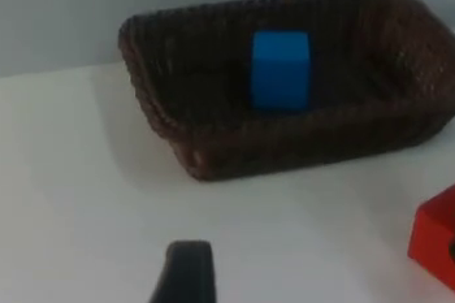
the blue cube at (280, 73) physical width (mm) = 50
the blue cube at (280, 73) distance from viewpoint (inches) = 27.0
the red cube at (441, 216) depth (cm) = 56.0
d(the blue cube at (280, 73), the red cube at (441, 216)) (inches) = 7.3
